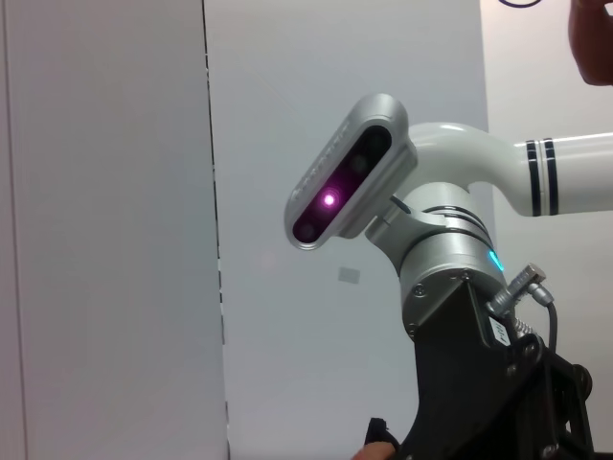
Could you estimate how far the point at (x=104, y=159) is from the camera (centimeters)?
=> 61.9 cm
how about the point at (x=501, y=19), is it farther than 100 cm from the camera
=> yes
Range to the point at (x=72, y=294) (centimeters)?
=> 55.3 cm
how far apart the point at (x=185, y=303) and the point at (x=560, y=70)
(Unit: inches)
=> 56.2 in
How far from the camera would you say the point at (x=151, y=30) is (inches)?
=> 29.0 in
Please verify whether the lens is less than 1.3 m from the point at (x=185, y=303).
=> yes
